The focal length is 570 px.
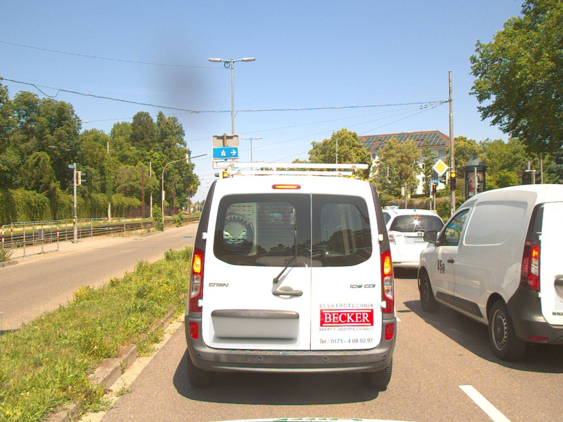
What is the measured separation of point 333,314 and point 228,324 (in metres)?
0.81

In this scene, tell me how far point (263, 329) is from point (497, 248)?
10.5 ft

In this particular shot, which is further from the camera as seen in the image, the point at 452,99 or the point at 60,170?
the point at 60,170

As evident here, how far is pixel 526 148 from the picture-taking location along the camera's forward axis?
45730 millimetres

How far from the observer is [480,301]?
6.59m

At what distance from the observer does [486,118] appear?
150ft

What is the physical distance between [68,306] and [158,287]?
133 centimetres

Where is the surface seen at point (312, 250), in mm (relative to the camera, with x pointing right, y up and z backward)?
(235, -289, -4339)

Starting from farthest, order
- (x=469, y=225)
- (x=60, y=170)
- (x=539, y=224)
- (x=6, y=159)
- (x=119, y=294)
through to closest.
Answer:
(x=60, y=170) > (x=6, y=159) > (x=119, y=294) > (x=469, y=225) > (x=539, y=224)

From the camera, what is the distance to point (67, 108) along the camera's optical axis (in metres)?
66.7

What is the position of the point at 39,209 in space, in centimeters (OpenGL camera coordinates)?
(-2281, 12, -5392)

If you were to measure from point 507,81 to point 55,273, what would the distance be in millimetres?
35253

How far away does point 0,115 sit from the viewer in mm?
43437

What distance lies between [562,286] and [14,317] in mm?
7074

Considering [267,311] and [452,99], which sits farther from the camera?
[452,99]

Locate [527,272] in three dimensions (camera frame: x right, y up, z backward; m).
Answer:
(2.42, -0.57, -5.56)

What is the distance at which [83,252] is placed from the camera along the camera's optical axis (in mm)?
21753

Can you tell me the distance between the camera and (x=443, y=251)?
26.1 feet

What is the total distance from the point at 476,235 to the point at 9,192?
48.3 m

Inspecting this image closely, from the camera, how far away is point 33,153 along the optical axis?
6628cm

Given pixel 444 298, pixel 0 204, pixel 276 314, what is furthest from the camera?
pixel 0 204

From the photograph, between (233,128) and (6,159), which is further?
(6,159)

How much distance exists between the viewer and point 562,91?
40.2 m
